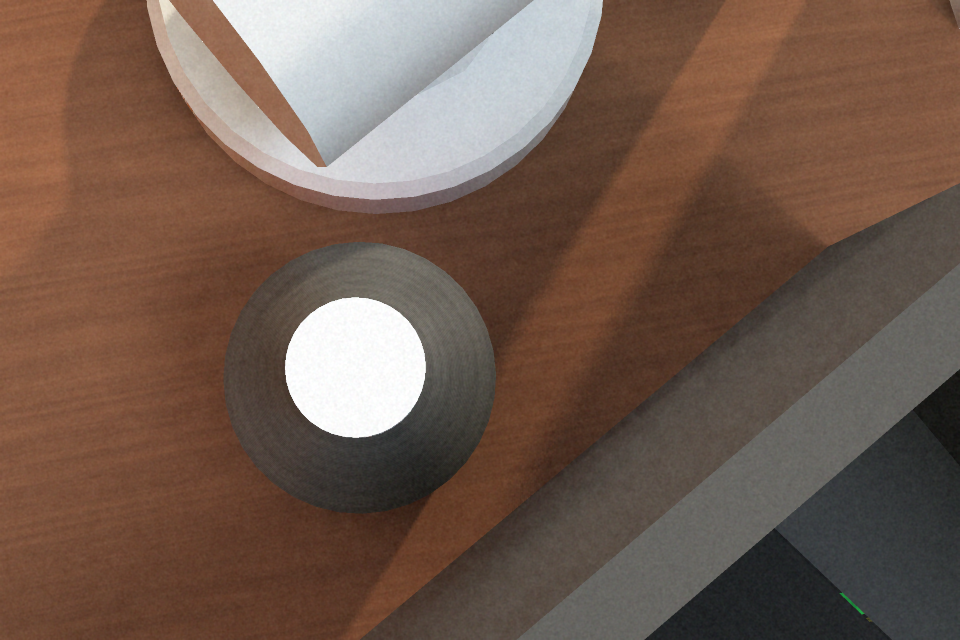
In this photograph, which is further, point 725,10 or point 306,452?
point 725,10

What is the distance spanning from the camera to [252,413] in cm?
37.0

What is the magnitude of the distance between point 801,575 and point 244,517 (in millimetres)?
164

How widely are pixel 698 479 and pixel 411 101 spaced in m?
0.21

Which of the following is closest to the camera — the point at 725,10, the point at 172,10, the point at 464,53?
the point at 464,53

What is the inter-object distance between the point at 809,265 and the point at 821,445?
0.732 ft

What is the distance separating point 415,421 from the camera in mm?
359

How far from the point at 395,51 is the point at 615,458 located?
0.391 feet

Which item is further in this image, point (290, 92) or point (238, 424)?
point (238, 424)

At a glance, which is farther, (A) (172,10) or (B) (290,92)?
(A) (172,10)

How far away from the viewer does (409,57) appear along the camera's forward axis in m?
0.34

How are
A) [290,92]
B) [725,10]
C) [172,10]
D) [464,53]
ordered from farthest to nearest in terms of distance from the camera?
[725,10]
[172,10]
[464,53]
[290,92]

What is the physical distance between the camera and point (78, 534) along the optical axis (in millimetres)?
469

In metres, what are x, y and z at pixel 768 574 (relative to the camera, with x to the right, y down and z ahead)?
(0.078, 0.069, 0.430)

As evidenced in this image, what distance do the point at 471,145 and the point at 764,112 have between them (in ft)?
0.33

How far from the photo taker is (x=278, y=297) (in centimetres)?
37.3

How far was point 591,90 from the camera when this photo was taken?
0.49 m

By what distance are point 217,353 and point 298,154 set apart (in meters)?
0.07

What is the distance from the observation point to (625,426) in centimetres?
45.0

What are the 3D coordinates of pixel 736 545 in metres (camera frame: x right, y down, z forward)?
(0.042, 0.037, 0.258)

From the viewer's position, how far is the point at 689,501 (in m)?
0.26

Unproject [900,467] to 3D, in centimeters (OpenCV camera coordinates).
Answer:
(12.8, 4.5, 48.0)

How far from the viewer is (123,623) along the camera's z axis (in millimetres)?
467
